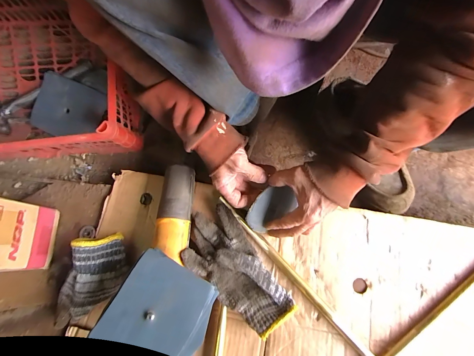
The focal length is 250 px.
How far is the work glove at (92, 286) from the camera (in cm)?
41.1
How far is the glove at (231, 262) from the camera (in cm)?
42.1
